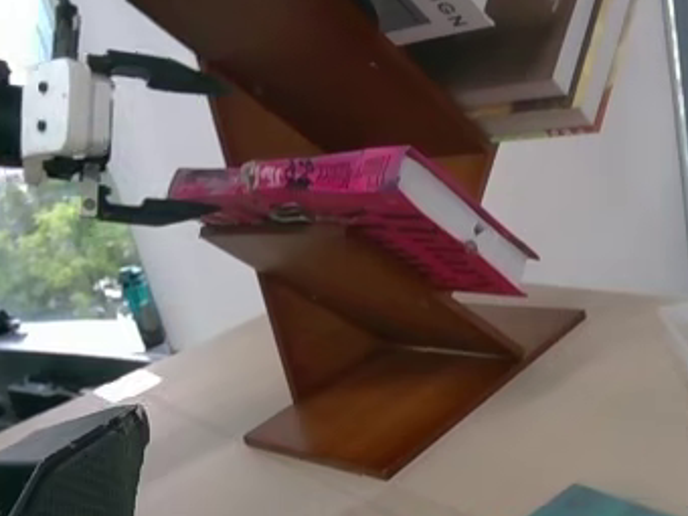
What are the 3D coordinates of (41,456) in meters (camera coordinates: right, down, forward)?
(-0.030, 0.020, 0.077)

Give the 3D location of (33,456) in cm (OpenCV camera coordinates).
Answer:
(-3.1, 2.0, 7.7)

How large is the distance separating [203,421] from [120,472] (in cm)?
62.5

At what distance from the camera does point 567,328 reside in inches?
26.85

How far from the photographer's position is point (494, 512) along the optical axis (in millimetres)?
459

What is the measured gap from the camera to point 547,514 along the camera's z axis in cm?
40.2

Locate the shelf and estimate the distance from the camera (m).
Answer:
(383, 355), 0.705 m

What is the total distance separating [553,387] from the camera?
0.593 meters

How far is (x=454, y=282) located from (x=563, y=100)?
0.140 metres

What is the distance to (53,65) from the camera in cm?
47.1

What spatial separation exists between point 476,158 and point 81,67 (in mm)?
285

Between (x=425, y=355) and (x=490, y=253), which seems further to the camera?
(x=425, y=355)

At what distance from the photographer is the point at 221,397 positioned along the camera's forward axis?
29.13 inches

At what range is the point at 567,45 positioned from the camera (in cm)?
53.4

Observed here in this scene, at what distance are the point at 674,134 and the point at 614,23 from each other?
32.4 centimetres

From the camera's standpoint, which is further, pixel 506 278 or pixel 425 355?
pixel 425 355

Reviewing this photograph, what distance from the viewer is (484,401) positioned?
59.5 centimetres
